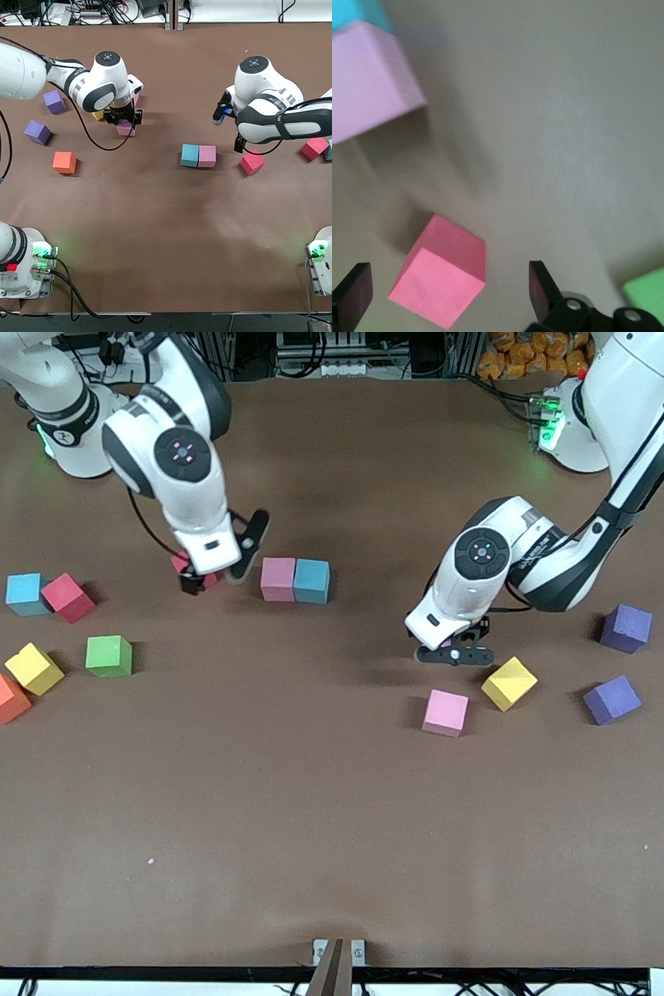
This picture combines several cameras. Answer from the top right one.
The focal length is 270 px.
How much do the fingers need to go left or right to get in line with the crimson block at x=439, y=276 in metres? A rough figure will do.
Answer: 0.01 m left.
How much do the fingers need to go left or right to get in line with the green block at x=660, y=296?
[1] 0.19 m right
[2] 0.19 m left
Answer: 1
For the green block at x=660, y=296, give the up-or-down offset from the gripper's boresight in the wrist image.
[1] 0.07 m down
[2] 0.07 m up
Answer: 1
